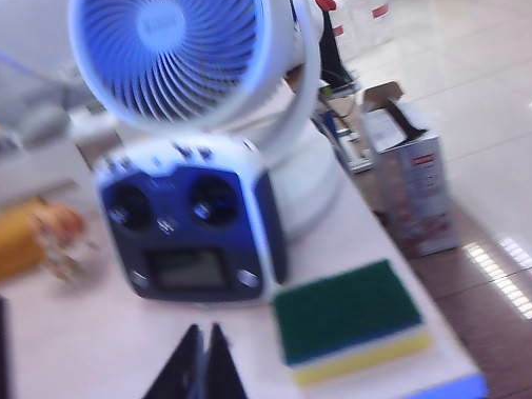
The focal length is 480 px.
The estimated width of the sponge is 2.8 in.
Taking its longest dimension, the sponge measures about 4.0 in.
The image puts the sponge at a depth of 13.9 in.
